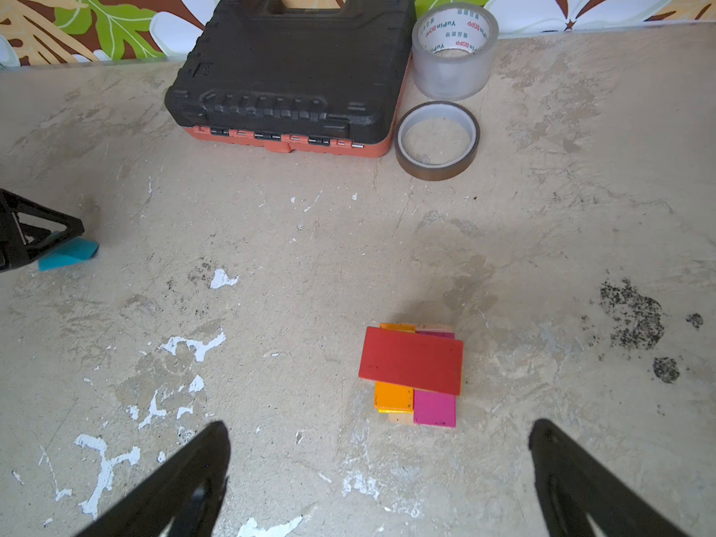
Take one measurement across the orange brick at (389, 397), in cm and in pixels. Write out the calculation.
Actual span: about 2.8 cm
Edge pixels: (374, 397), (413, 399)
Apparent span = sqrt((413 - 374)^2 + (399 - 397)^2) = 39 px
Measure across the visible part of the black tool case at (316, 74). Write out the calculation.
Actual span: about 26.7 cm
Edge pixels: (180, 68), (404, 79)
Apparent span = sqrt((404 - 180)^2 + (79 - 68)^2) = 224 px
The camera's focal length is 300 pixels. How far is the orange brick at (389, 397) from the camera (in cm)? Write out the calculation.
Depth = focal length * actual span / apparent span = 300 * 2.8 / 39 = 21.5 cm
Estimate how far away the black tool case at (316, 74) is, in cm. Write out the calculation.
Depth = focal length * actual span / apparent span = 300 * 26.7 / 224 = 35.8 cm
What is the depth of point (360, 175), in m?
0.34
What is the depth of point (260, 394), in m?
0.27
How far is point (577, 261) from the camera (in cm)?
27.7
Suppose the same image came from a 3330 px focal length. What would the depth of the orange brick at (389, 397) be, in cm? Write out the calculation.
Depth = focal length * actual span / apparent span = 3330 * 2.8 / 39 = 239.1 cm
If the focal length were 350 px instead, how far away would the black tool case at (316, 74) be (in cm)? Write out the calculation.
Depth = focal length * actual span / apparent span = 350 * 26.7 / 224 = 41.7 cm
